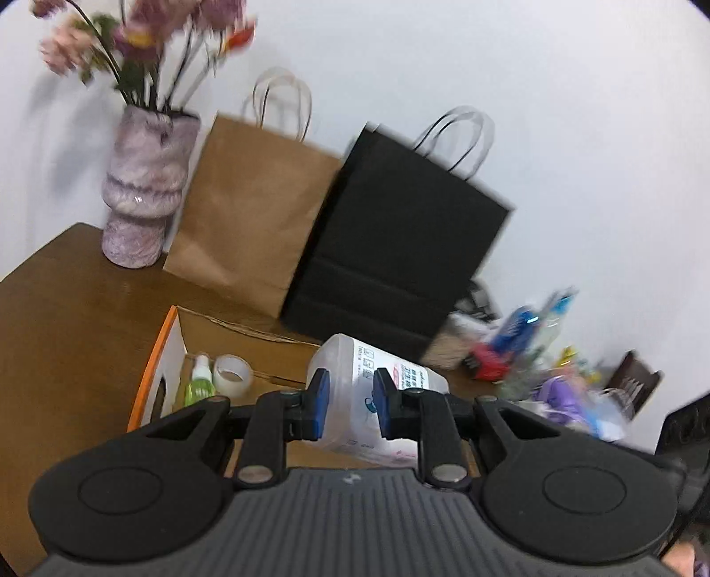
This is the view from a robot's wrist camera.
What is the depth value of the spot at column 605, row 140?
The z-distance from the camera to the spot at column 605, row 140 is 51.3 cm.

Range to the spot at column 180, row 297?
From where the picture was taken, the spot at column 180, row 297 is about 44.5 cm away.

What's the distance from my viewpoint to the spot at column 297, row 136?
Relative to the camera, the spot at column 297, row 136 sits at a depth of 47.1 cm.

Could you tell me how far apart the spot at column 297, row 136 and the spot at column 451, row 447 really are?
A string stretched from the spot at column 297, row 136 to the spot at column 451, row 447 would measure 50.5 cm.

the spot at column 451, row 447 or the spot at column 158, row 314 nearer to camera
Comparing how far the spot at column 451, row 447 and the spot at column 158, row 314 are from the camera, the nearer is the spot at column 451, row 447.

